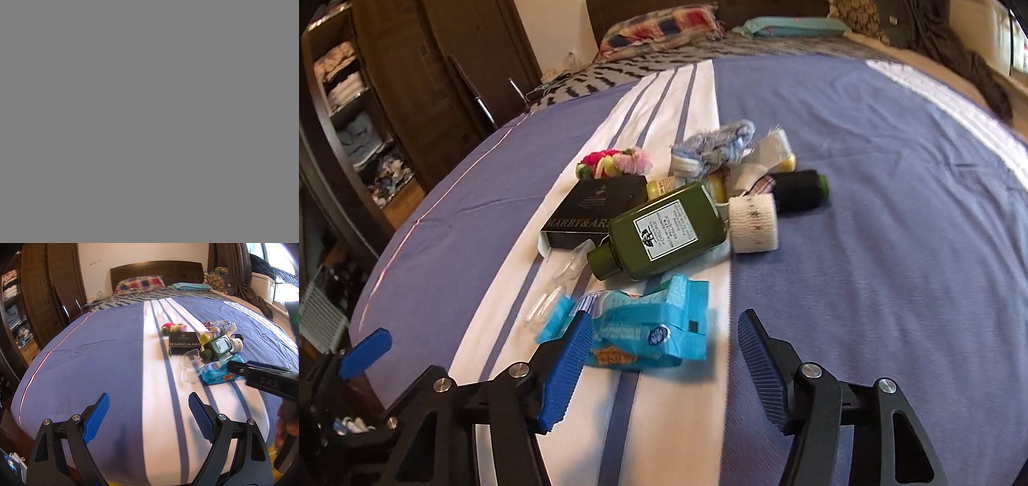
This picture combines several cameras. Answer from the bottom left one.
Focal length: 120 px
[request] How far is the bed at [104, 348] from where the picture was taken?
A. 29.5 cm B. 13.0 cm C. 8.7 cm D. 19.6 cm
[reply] A.
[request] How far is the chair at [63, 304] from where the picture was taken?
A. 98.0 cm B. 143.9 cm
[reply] A.
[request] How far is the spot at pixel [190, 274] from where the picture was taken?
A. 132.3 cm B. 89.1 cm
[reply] A.
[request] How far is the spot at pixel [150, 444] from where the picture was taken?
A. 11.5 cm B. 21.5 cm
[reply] A.
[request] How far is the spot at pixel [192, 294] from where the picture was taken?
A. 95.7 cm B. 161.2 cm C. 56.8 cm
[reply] A.
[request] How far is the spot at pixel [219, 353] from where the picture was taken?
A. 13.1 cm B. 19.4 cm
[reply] B.
